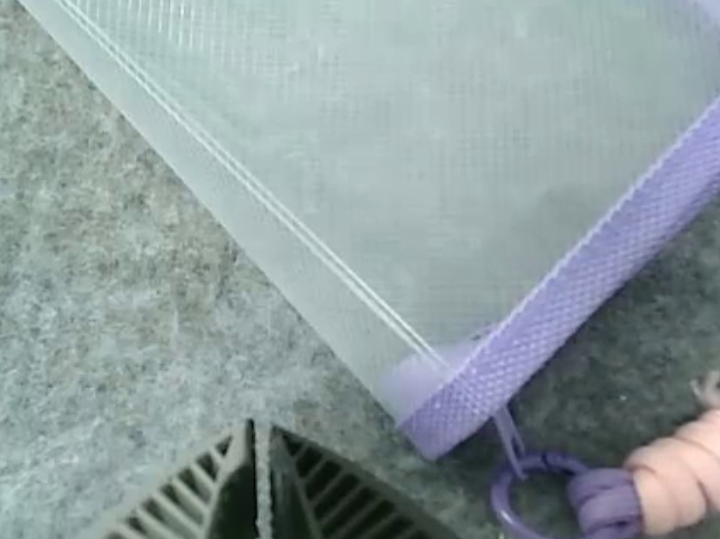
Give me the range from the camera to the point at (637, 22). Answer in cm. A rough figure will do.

Somewhere near 20 cm.

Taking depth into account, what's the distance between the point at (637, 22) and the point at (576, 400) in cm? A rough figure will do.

It's about 10 cm.

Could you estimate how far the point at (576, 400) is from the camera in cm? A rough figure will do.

I'd say 18 cm.

